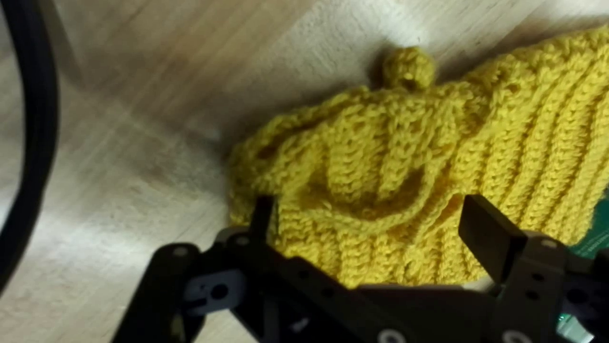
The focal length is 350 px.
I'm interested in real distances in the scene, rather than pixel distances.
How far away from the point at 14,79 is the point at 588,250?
0.41 m

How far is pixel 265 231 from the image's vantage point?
12.5cm

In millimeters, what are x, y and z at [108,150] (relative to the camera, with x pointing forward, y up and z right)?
(124, 8, -70)

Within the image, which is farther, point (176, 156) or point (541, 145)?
point (541, 145)

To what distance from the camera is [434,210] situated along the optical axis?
172mm

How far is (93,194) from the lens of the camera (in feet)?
0.43

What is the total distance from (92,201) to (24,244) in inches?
1.06

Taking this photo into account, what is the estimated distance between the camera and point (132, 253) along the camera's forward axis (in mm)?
148

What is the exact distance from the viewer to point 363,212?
16.2 cm

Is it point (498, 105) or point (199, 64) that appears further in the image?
point (498, 105)

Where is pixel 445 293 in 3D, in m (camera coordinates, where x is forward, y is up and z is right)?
(0.094, -0.033, 0.038)

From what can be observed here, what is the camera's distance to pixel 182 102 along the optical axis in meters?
0.13

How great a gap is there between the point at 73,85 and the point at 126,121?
0.02 metres

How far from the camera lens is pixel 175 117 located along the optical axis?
128mm

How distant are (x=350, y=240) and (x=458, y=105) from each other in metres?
0.08

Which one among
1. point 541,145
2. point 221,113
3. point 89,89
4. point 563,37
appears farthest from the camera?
point 541,145

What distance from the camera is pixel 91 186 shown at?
0.13 meters
